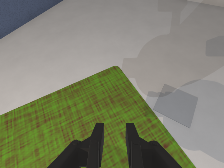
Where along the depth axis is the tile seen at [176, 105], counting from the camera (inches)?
11.1 in
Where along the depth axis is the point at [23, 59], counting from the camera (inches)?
15.3 in
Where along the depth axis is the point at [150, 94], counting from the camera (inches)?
11.9 in
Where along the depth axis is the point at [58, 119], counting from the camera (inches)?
10.9 in
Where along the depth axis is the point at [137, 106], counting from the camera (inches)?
11.3 in
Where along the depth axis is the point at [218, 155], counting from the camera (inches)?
9.0 in
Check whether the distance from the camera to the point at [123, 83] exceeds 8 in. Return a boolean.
True
